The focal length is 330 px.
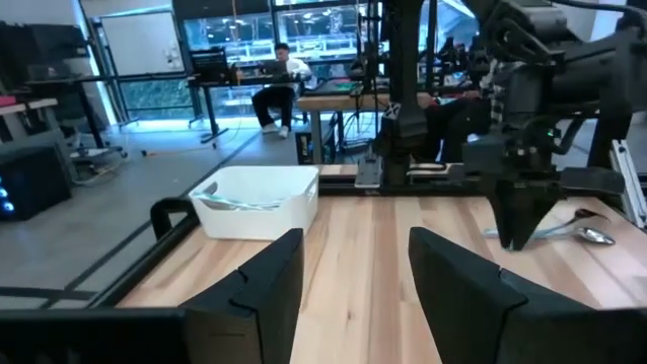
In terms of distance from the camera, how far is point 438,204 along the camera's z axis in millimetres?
615

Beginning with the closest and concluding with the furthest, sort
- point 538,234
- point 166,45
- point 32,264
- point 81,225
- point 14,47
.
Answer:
point 538,234 < point 32,264 < point 81,225 < point 14,47 < point 166,45

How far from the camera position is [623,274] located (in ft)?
1.324

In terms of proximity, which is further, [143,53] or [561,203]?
[143,53]

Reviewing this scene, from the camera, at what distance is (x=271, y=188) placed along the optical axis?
0.621 meters

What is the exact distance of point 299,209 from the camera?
20.57 inches

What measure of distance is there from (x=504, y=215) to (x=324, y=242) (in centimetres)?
26.1

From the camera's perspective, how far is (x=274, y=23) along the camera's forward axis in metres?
4.301

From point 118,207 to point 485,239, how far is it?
2.985m

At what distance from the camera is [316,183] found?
59.3cm

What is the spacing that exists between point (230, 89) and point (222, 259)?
14.797ft

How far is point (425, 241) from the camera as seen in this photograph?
0.092m

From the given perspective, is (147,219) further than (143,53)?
No

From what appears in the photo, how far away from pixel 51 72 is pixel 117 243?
2.362m

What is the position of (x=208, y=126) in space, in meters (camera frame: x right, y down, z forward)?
(-1.709, -0.828, 4.899)

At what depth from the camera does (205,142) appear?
14.357ft

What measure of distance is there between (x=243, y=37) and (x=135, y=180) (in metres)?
2.394

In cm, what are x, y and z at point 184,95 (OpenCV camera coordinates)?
(-200.5, -124.0, 474.0)

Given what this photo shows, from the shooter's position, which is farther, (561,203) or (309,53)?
(309,53)

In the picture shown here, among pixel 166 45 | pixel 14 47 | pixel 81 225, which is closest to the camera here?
pixel 81 225

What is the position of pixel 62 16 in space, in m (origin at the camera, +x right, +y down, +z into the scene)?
(-3.315, -2.099, 4.189)

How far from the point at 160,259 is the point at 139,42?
5186mm

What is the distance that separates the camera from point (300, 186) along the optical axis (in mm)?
607
